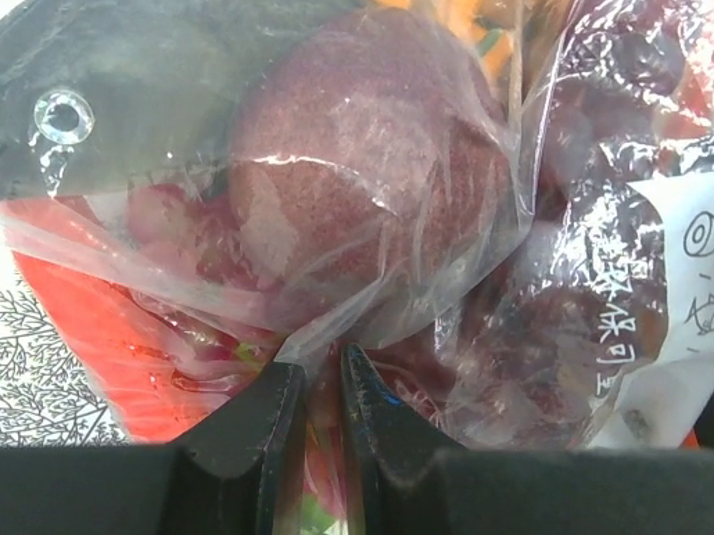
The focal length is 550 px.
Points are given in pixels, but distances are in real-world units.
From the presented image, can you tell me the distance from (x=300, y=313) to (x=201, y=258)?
0.028m

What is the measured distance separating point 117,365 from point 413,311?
0.285ft

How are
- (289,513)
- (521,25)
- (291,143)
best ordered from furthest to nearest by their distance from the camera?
(521,25)
(291,143)
(289,513)

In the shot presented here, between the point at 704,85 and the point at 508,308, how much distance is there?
68 mm

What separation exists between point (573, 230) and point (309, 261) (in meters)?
0.062

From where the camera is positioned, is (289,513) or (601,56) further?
(601,56)

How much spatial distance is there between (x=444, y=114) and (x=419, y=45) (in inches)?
0.73

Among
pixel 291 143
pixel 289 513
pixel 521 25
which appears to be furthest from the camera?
pixel 521 25

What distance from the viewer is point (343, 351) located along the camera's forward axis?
0.438ft

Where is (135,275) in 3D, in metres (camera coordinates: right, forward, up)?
(-0.056, 0.134, -0.002)

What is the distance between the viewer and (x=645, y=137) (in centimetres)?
13.0

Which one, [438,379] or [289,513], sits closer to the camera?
[289,513]

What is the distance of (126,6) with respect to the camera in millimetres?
128

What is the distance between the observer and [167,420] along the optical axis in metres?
0.158

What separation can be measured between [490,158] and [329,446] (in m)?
0.082

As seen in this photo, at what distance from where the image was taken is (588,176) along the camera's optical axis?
131 mm

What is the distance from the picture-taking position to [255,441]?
3.07 inches

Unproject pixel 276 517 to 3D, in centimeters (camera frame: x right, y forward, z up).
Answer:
(-1.0, 6.7, -3.2)

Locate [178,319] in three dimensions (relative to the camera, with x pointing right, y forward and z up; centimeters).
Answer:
(-4.8, 14.3, -1.4)

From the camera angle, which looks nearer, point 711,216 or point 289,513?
point 289,513

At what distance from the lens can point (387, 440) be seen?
80 mm

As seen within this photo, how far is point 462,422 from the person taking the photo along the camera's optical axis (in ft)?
0.477

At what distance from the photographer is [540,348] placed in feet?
0.447
